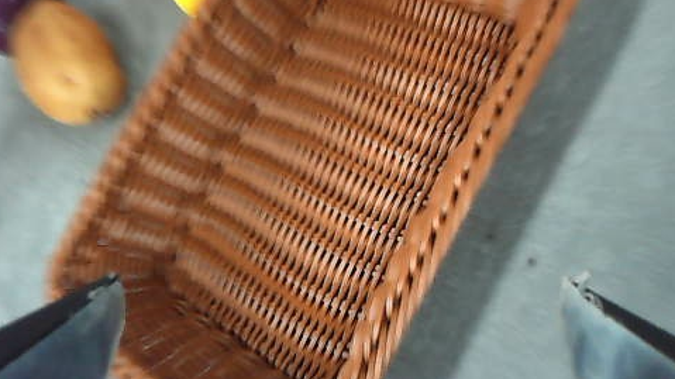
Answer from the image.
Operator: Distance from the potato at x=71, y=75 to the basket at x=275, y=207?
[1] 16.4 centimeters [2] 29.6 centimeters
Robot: 1
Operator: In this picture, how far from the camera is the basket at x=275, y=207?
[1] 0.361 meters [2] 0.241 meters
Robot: 1
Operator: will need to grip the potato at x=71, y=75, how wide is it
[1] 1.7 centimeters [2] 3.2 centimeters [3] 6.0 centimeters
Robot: 3
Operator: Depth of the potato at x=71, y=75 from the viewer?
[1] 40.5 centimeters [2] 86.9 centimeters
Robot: 1
